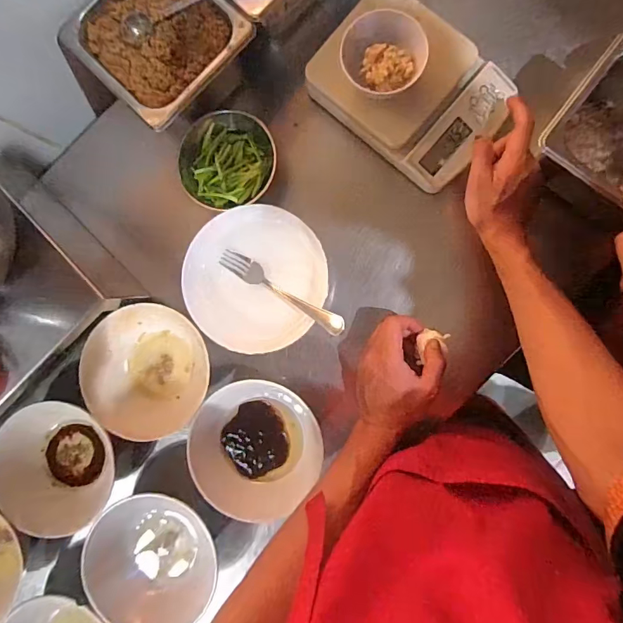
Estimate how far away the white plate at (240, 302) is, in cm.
50.6
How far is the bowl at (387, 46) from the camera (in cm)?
47.6
